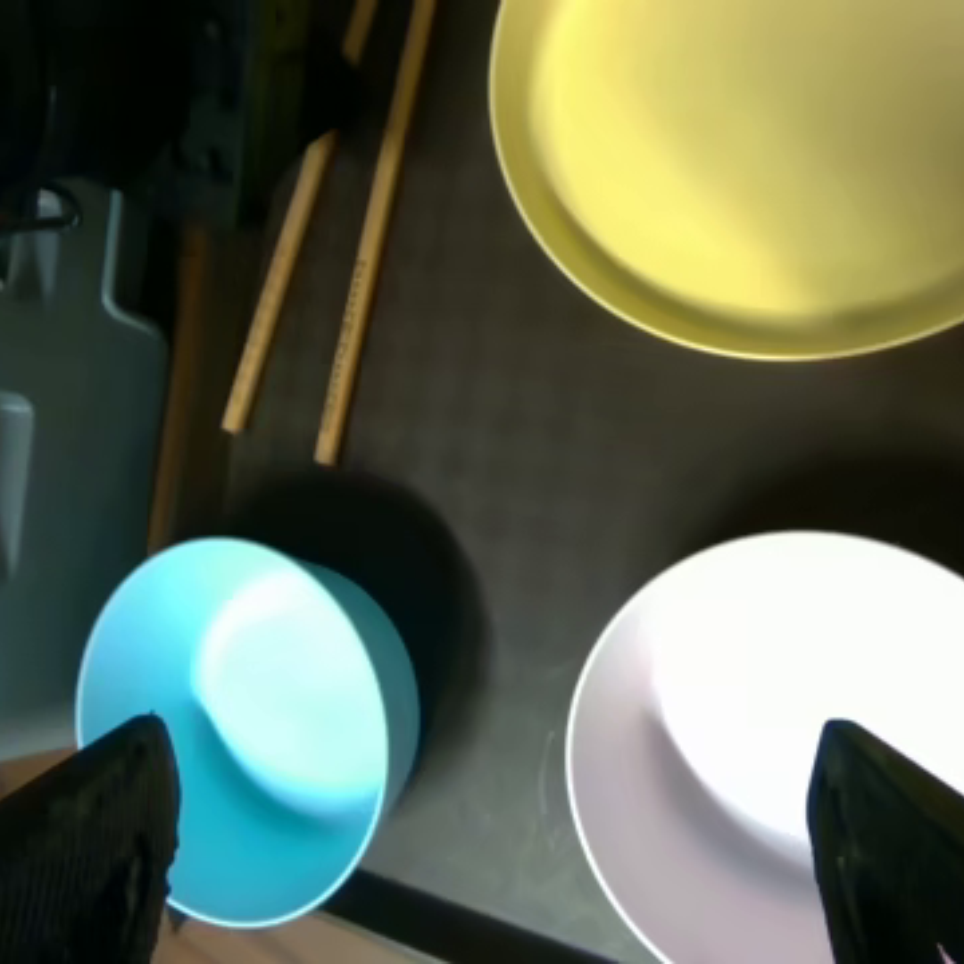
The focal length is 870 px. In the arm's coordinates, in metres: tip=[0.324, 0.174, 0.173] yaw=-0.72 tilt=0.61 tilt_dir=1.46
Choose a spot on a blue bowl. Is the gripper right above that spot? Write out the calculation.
Blue bowl: at (242, 646)
Where the gripper would land: (703, 635)
Offset right in the image ≈ -0.165 m
Offset up in the image ≈ -0.013 m
Image right, in the arm's axes = (cos(yaw), sin(yaw)) = (cos(-0.72), sin(-0.72)) = (0.752, -0.659)
Image up, in the arm's axes = (-sin(yaw), cos(yaw)) = (0.659, 0.752)
Move = offset right × image right + offset up × image up = -0.165 × (0.752, -0.659) + (-0.013) × (0.659, 0.752) = (-0.133, 0.099) m
New position = tip + move = (0.324, 0.174) + (-0.133, 0.099) = (0.191, 0.273) m
Length of the move = √((-0.133)² + 0.099²) = 0.166 m
Lined up (within 0.02 m)? 0.166 ≥ 0.02, so no
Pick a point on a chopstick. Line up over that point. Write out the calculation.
Chopstick: at (319, 151)
Where the gripper would land: (703, 635)
Offset right in the image ≈ -0.136 m
Offset up in the image ≈ 0.167 m
Image right, in the arm's axes = (cos(yaw), sin(yaw)) = (cos(-0.72), sin(-0.72)) = (0.752, -0.659)
Image up, in the arm's axes = (-sin(yaw), cos(yaw)) = (0.659, 0.752)
Move = offset right × image right + offset up × image up = -0.136 × (0.752, -0.659) + 0.167 × (0.659, 0.752) = (0.008, 0.215) m
New position = tip + move = (0.324, 0.174) + (0.008, 0.215) = (0.332, 0.389) m
Length of the move = √(0.008² + 0.215²) = 0.215 m
Already lined up (within 0.02 m)? 0.215 ≥ 0.02, so no
